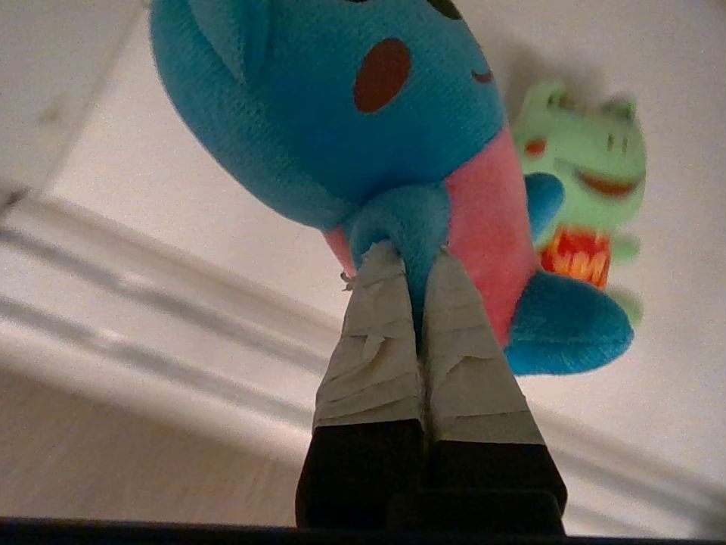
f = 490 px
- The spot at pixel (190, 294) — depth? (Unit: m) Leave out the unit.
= 0.333
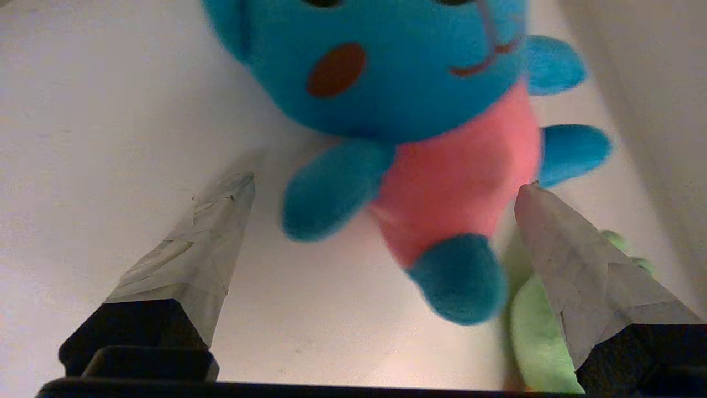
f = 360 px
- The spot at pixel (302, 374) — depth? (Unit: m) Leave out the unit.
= 0.159
